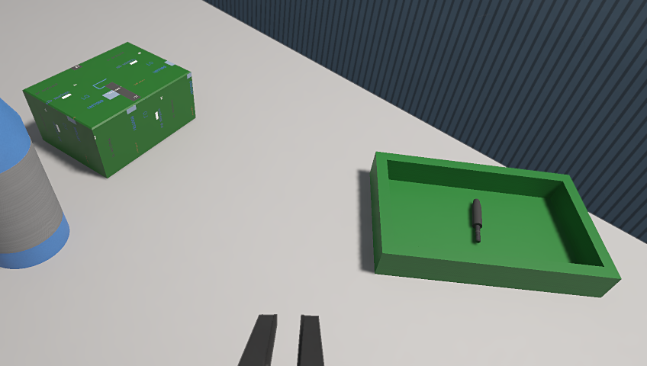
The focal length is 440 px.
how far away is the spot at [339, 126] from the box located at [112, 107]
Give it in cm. ~17.3 centimeters
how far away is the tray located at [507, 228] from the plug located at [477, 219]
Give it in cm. ~2.5 centimeters
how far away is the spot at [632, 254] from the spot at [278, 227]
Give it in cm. ~25.0 centimeters
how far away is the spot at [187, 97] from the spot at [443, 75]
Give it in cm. ~42.7 centimeters
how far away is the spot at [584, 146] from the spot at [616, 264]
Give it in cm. ~31.3 centimeters
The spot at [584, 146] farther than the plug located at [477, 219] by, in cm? ~26.4 centimeters
